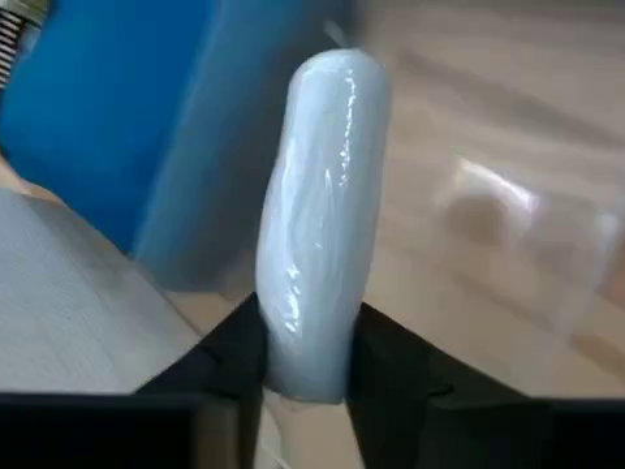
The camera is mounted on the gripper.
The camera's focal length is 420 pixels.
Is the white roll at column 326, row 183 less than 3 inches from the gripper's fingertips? yes
